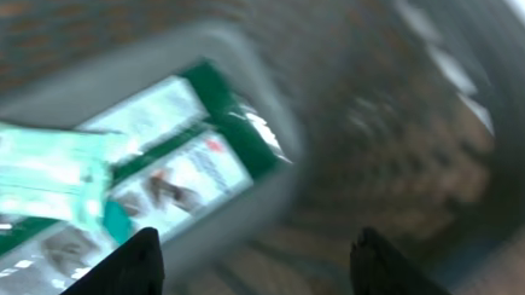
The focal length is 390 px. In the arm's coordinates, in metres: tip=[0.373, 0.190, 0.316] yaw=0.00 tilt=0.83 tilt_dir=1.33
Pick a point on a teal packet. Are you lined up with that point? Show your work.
Teal packet: pixel (0, 271)
Going straight down, the gripper lands at: (177, 248)
Gap right in the image ≈ -0.140 m
Gap up in the image ≈ -0.019 m
Image right, in the arm's axes = (cos(yaw), sin(yaw)) = (cos(0.00), sin(0.00)) = (1.000, 0.000)
Image up, in the arm's axes = (-sin(yaw), cos(yaw)) = (0.000, 1.000)
Move = gap right × image right + gap up × image up = -0.140 × (1.000, 0.000) + (-0.019) × (0.000, 1.000) = (-0.140, -0.019) m
Target = tip + move = (0.373, 0.190) + (-0.140, -0.019) = (0.233, 0.171) m
Length of the move = √((-0.140)² + (-0.019)²) = 0.141 m
Lined up (within 0.02 m)? 0.141 ≥ 0.02, so no
